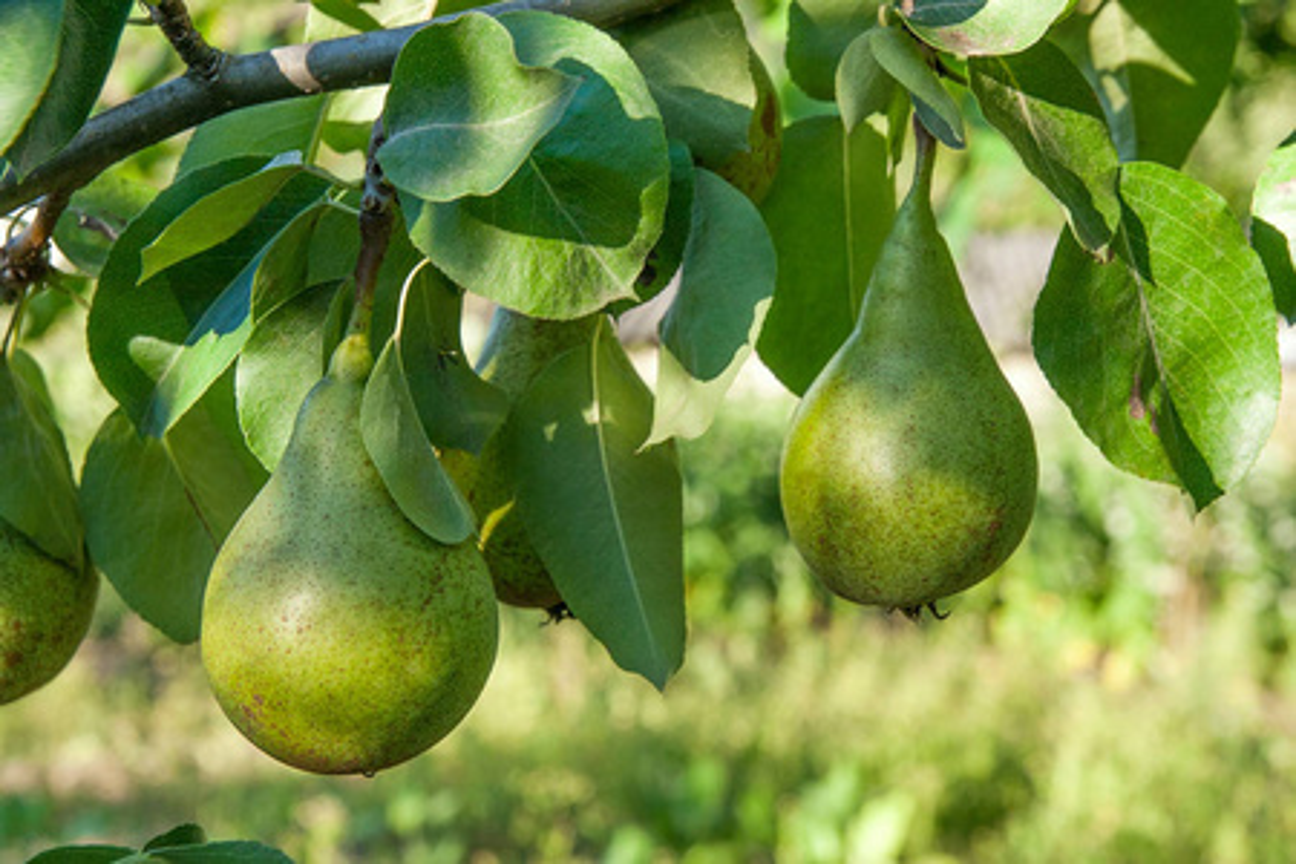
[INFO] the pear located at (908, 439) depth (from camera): 53cm
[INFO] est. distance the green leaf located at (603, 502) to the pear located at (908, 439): 8cm
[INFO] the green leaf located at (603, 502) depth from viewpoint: 55cm
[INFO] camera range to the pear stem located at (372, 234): 51cm
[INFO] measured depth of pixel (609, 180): 48cm
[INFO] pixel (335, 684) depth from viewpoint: 48cm
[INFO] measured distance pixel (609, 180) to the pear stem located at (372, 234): 6cm
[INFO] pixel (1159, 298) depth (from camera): 53cm
